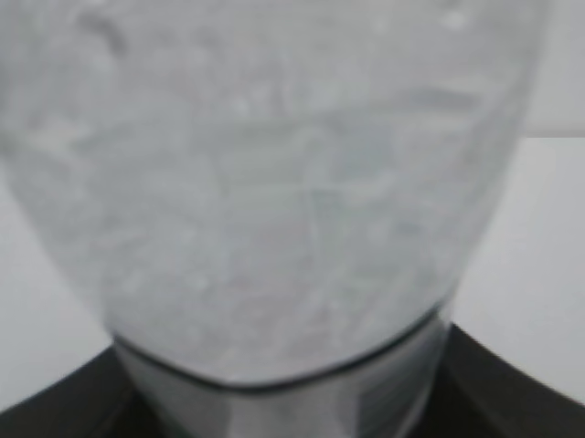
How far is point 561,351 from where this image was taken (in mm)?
240

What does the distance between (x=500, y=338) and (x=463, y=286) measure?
0.042m

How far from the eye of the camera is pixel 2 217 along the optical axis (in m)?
0.373

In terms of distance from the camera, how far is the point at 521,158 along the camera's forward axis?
0.403m

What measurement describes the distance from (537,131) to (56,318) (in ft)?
1.450

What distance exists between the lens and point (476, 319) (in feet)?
0.857

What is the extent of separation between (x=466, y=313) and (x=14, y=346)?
26.6 centimetres

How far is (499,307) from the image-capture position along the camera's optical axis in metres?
0.268

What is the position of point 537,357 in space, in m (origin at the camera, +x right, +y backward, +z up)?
(0.128, -0.239, -0.082)

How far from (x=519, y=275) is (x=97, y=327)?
0.265 m

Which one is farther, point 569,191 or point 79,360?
point 569,191

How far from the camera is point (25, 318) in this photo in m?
0.282

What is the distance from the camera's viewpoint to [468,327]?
0.845ft

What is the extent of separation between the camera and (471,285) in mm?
284

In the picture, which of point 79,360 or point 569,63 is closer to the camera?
point 79,360

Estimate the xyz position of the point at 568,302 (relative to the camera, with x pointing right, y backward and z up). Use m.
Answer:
(0.161, -0.267, -0.059)

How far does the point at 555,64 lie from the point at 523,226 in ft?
0.603

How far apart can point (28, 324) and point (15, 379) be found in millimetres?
40

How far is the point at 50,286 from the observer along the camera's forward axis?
305mm

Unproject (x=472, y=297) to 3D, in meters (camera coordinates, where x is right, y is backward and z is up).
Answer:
(0.108, -0.274, -0.058)
